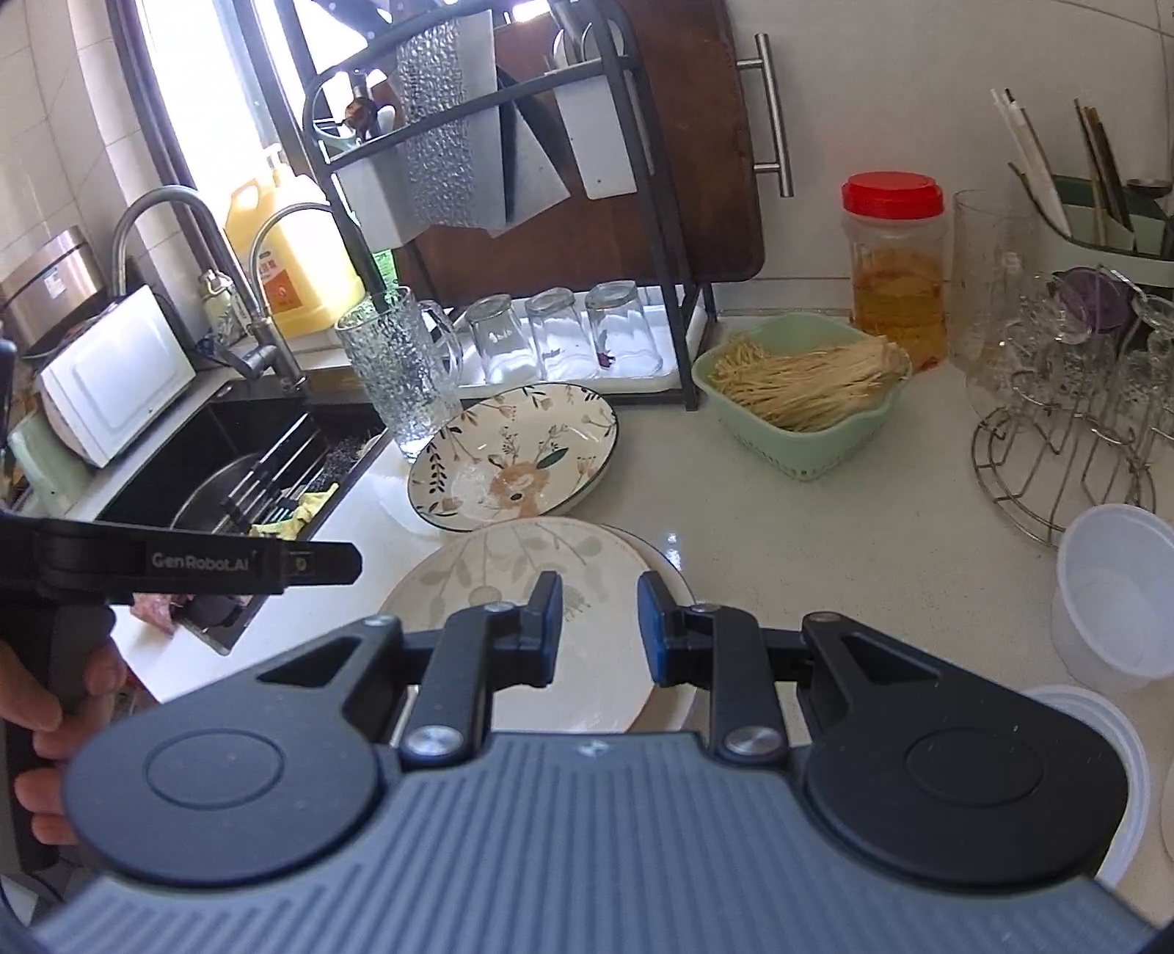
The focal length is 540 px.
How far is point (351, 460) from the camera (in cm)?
65.4
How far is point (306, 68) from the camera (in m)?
0.62
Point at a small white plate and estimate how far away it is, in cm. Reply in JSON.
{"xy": [601, 687], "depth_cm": 27.9}
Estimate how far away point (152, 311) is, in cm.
84.6
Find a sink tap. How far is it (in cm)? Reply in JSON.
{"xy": [271, 352], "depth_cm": 72.2}
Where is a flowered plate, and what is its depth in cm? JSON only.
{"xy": [527, 452], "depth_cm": 46.5}
